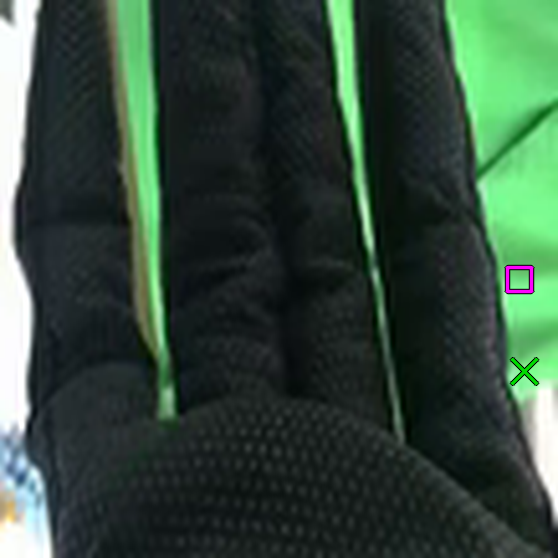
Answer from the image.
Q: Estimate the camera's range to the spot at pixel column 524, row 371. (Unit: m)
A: 1.60 m
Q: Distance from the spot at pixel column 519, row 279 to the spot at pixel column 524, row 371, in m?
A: 0.15 m
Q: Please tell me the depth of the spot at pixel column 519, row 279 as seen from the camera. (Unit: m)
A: 1.57 m
